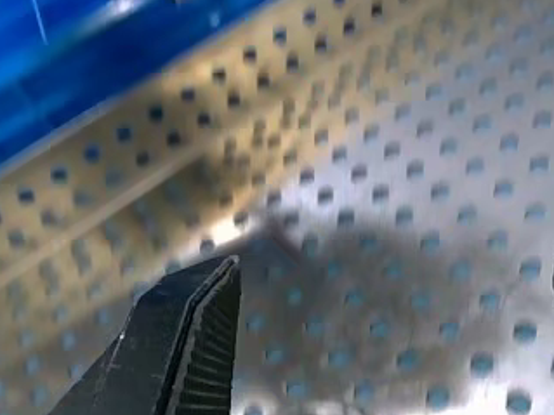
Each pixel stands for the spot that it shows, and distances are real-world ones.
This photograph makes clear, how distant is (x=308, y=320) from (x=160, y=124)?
10.8cm

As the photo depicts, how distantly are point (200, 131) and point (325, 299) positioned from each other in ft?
0.331

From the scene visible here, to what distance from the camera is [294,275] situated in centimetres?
22.1

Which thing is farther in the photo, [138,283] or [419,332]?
[138,283]

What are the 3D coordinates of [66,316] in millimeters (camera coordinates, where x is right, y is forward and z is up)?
(-74, 247, -39)

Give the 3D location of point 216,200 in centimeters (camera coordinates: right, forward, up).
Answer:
(-2.2, 25.6, 0.2)

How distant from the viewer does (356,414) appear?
15.3 centimetres

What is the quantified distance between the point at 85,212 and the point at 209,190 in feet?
0.167

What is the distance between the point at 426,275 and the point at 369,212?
34 millimetres

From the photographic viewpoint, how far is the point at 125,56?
27.6 centimetres

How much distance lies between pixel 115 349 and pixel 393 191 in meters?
0.164

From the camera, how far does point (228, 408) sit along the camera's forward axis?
84mm

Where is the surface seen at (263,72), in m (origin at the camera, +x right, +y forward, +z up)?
(-0.005, 0.279, 0.055)

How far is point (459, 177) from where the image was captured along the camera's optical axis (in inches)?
8.68

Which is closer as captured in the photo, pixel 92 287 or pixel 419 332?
pixel 419 332

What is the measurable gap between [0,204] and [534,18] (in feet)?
0.700

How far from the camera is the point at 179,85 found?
269 millimetres

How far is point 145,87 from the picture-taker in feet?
0.865

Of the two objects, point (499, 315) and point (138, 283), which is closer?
point (499, 315)

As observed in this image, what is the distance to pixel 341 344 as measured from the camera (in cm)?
19.7

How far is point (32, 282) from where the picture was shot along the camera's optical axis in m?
0.264
